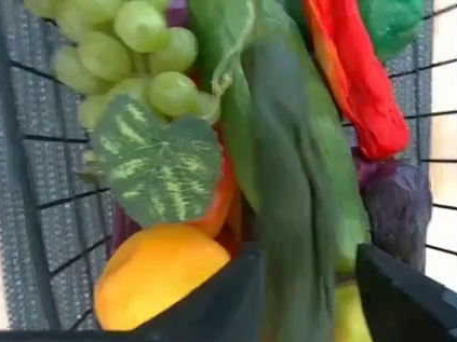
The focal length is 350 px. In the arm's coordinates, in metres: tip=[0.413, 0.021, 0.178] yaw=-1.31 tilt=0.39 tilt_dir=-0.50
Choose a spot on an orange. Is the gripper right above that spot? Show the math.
Orange: at (169, 258)
Spot straight below the gripper: (274, 228)
Offset right in the image ~ -0.046 m
Offset up in the image ~ -0.013 m
Image right, in the arm's axes = (cos(yaw), sin(yaw)) = (cos(-1.31), sin(-1.31)) = (0.258, -0.966)
Image up, in the arm's axes = (-sin(yaw), cos(yaw)) = (0.966, 0.258)
Move = offset right * image right + offset up * image up = -0.046 * (0.258, -0.966) + (-0.013) * (0.966, 0.258) = (-0.024, 0.041) m
New position = tip + move = (0.413, 0.021) + (-0.024, 0.041) = (0.389, 0.062) m
Length of the move = sqrt((-0.024)**2 + 0.041**2) = 0.048 m
Lined up (within 0.02 m)? 0.048 >= 0.02, so no
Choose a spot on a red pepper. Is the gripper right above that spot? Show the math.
Red pepper: at (351, 65)
Spot straight below the gripper: (274, 228)
Offset right in the image ~ 0.046 m
Offset up in the image ~ 0.081 m
Image right, in the arm's axes = (cos(yaw), sin(yaw)) = (cos(-1.31), sin(-1.31)) = (0.258, -0.966)
Image up, in the arm's axes = (-sin(yaw), cos(yaw)) = (0.966, 0.258)
Move = offset right * image right + offset up * image up = 0.046 * (0.258, -0.966) + 0.081 * (0.966, 0.258) = (0.090, -0.024) m
New position = tip + move = (0.413, 0.021) + (0.090, -0.024) = (0.503, -0.003) m
Length of the move = sqrt(0.090**2 + (-0.024)**2) = 0.093 m
Lined up (within 0.02 m)? 0.093 >= 0.02, so no
